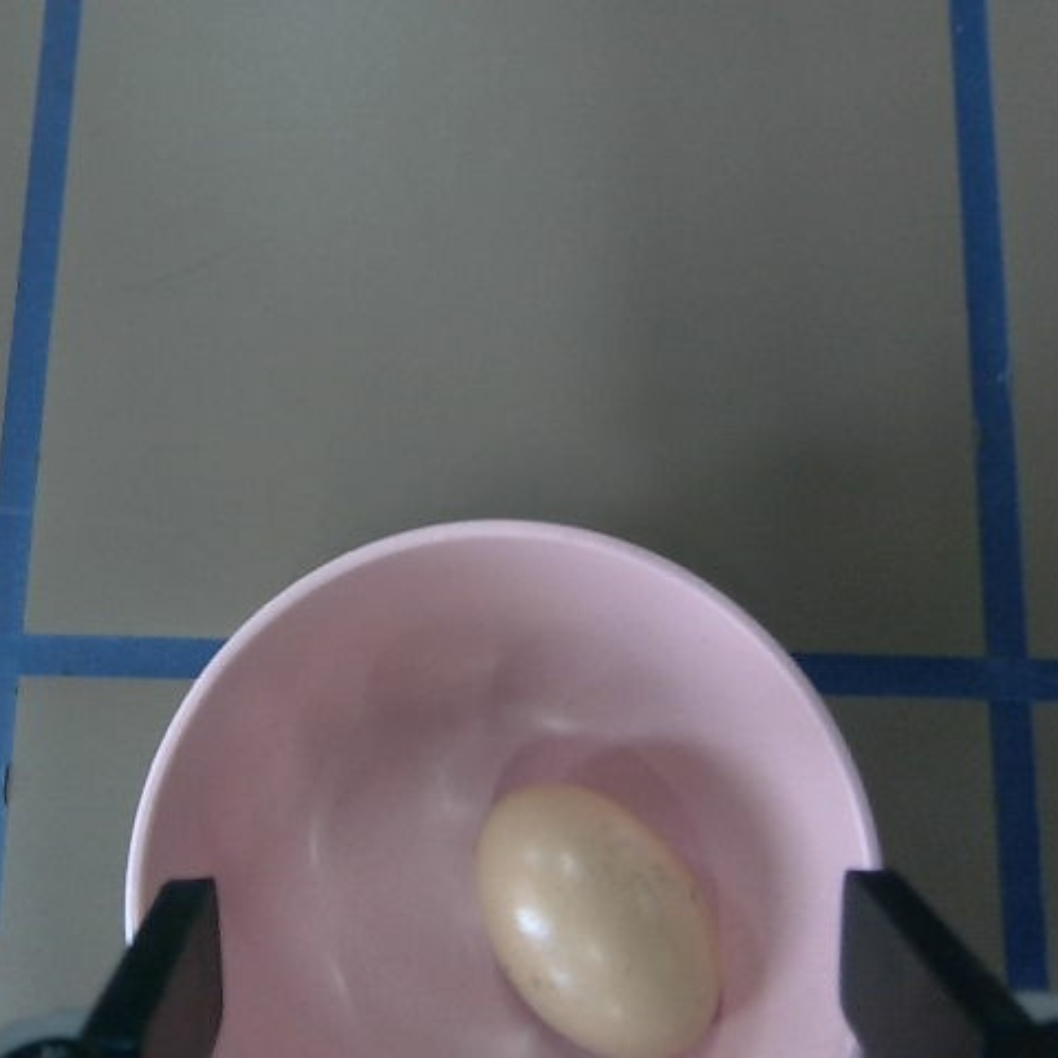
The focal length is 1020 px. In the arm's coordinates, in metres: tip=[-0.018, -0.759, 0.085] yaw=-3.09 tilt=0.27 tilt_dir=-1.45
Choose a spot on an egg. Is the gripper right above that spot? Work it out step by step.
Egg: at (596, 915)
Spot straight below the gripper: (508, 851)
Error right in the picture ≈ 0.017 m
Error up in the picture ≈ -0.011 m
Picture right, in the arm's axes = (cos(yaw), sin(yaw)) = (cos(-3.09), sin(-3.09)) = (-0.999, -0.052)
Picture up, in the arm's axes = (-sin(yaw), cos(yaw)) = (0.052, -0.999)
Move = error right · picture right + error up · picture up = 0.017 · (-0.999, -0.052) + (-0.011) · (0.052, -0.999) = (-0.018, 0.010) m
Target = tip + move = (-0.018, -0.759) + (-0.018, 0.010) = (-0.036, -0.749) m
Distance to move = √((-0.018)² + 0.010²) = 0.021 m
Lined up (within 0.02 m)? 0.021 ≥ 0.02, so no
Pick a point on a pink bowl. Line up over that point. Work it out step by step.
Pink bowl: at (463, 662)
Spot straight below the gripper: (508, 851)
Error right in the picture ≈ -0.008 m
Error up in the picture ≈ 0.039 m
Picture right, in the arm's axes = (cos(yaw), sin(yaw)) = (cos(-3.09), sin(-3.09)) = (-0.999, -0.052)
Picture up, in the arm's axes = (-sin(yaw), cos(yaw)) = (0.052, -0.999)
Move = error right · picture right + error up · picture up = -0.008 · (-0.999, -0.052) + 0.039 · (0.052, -0.999) = (0.010, -0.039) m
Target = tip + move = (-0.018, -0.759) + (0.010, -0.039) = (-0.008, -0.798) m
Distance to move = √(0.010² + (-0.039)²) = 0.040 m
Lined up before the move (within 0.02 m)? 0.040 ≥ 0.02, so no
